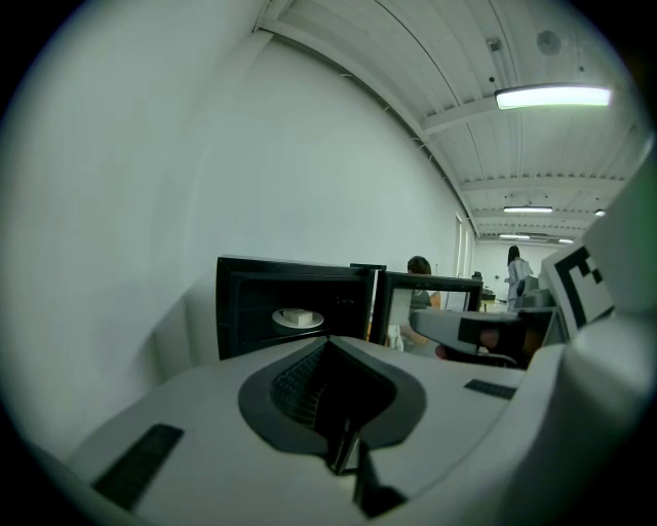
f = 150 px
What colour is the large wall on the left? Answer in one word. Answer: White
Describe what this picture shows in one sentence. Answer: A wide-angle view from a robot's gripper shows an open black microwave-like box with a plate inside, with people in the background of a white room.
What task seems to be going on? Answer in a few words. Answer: Using a microwave to heat food
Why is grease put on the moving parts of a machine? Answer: It reduces friction and wear between the parts.
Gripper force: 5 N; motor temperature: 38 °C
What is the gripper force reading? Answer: 5 N
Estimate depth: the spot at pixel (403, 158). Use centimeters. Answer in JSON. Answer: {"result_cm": 138.2}
